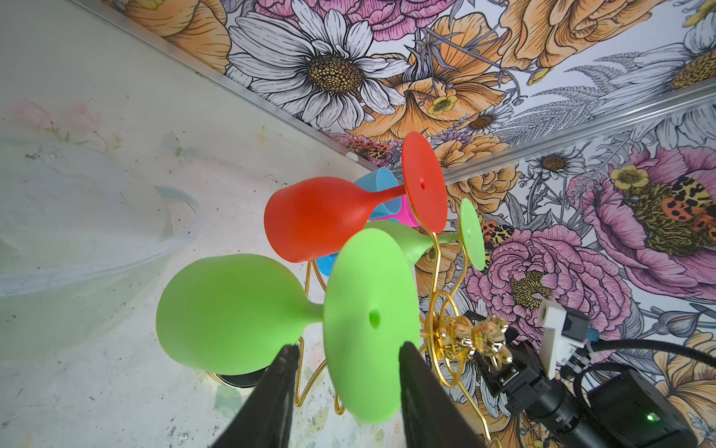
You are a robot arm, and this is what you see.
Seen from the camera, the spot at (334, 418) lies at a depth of 462 millimeters.
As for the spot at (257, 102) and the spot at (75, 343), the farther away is the spot at (257, 102).
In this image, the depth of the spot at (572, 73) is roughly 506 millimeters.
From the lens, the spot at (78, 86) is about 284 millimeters away.
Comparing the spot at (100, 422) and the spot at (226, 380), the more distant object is the spot at (226, 380).
